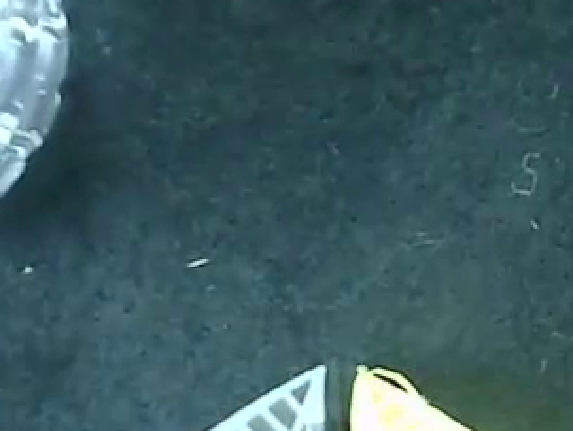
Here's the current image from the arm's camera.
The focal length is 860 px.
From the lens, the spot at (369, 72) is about 5.2 inches away.
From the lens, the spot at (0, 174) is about 5.0 inches away.
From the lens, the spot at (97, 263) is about 5.4 inches away.
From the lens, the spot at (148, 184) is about 5.3 inches away.
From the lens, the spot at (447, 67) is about 5.1 inches away.
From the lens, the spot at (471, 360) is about 5.1 inches away.
